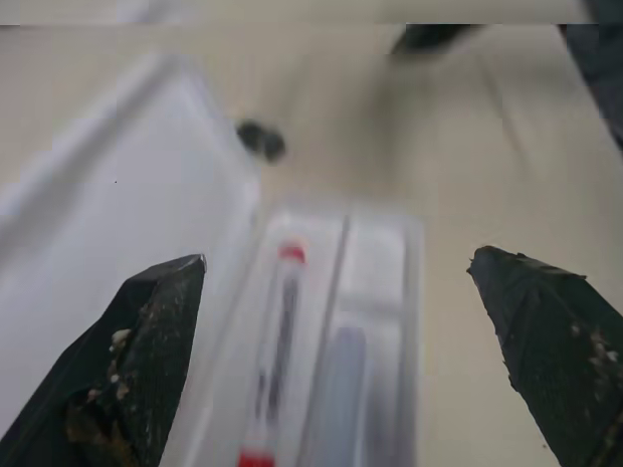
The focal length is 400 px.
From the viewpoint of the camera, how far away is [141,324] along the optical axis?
0.220 feet

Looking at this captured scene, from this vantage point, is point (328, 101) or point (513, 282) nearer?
point (513, 282)

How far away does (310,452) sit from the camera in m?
0.150

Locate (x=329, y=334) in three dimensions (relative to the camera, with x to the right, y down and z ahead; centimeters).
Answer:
(0.8, 4.6, 18.1)

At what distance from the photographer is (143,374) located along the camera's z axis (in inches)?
2.62

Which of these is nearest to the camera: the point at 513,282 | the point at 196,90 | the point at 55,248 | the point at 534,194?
the point at 513,282

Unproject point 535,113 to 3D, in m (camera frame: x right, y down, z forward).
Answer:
(0.167, -0.090, 0.295)

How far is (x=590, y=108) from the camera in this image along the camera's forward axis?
0.982 ft

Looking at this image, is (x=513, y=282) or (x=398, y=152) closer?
(x=513, y=282)

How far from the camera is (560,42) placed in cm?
36.5

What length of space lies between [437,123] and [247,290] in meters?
0.190

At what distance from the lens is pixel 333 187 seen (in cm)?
24.8

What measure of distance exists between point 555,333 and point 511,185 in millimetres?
202

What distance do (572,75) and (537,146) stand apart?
11.2 cm

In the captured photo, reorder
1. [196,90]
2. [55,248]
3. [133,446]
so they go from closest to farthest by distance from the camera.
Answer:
[133,446], [55,248], [196,90]

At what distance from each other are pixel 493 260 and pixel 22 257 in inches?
4.85

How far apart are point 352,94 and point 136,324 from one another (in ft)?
0.939

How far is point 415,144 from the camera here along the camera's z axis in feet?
0.901

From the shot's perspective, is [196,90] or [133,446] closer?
[133,446]

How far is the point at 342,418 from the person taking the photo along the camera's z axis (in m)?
0.158

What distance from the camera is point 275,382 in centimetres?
16.4

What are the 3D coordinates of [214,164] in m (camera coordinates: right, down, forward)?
(-0.046, -0.033, 0.190)

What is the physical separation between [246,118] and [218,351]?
18.9cm
